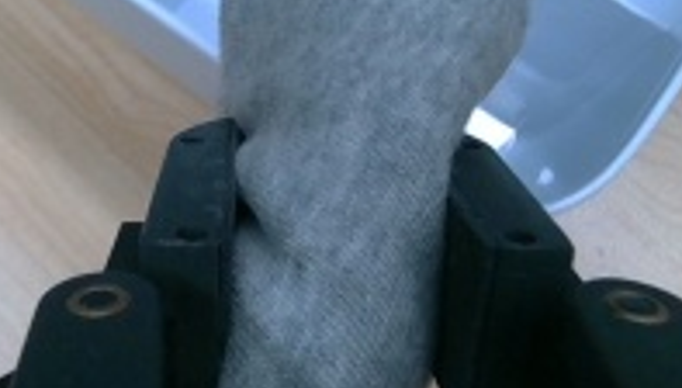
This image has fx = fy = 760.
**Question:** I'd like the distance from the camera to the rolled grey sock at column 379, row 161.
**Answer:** roughly 8.4cm

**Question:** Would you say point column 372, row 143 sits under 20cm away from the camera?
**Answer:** yes

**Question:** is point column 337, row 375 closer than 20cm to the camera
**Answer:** yes

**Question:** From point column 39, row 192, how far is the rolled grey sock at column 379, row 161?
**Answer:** roughly 17.3cm

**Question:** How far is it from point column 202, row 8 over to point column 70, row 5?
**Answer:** roughly 4.4cm

